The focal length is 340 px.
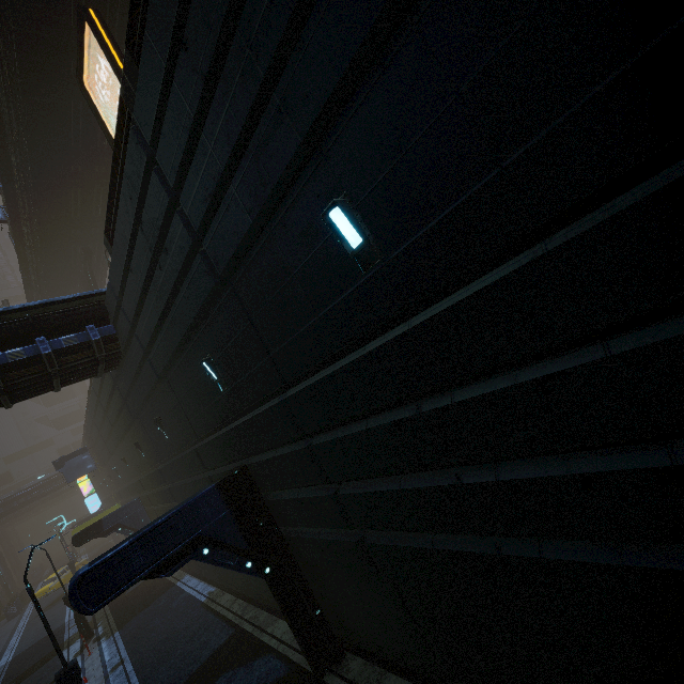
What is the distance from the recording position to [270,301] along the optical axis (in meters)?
5.77

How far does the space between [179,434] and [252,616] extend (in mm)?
6577

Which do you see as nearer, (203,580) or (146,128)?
(146,128)

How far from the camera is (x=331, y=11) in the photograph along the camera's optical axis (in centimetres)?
324

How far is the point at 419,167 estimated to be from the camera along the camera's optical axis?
338cm

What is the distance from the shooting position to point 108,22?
566 inches

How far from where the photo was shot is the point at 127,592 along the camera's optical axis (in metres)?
21.6

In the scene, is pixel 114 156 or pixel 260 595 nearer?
pixel 114 156

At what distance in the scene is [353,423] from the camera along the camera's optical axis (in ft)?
17.3

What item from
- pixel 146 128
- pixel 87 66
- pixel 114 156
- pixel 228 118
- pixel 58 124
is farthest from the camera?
pixel 58 124

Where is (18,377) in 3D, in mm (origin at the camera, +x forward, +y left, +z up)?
(10453, 9881, -1094)

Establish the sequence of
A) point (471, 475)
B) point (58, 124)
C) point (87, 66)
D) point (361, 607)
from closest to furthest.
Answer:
point (471, 475) → point (361, 607) → point (87, 66) → point (58, 124)

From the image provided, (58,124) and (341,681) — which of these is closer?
(341,681)

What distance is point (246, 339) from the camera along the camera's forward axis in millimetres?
6719

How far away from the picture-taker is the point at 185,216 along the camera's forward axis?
6.48 m

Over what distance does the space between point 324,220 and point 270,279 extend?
175cm

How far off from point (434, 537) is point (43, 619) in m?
11.0

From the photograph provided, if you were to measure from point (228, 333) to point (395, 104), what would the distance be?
5.25 meters

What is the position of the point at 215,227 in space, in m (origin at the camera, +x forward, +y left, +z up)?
(5.77, 2.14, 1.94)

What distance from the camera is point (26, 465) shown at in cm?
7419

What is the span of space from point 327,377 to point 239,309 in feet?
8.29

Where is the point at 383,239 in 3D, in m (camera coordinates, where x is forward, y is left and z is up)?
(3.93, -0.47, 1.17)

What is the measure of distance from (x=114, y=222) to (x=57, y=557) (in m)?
96.2
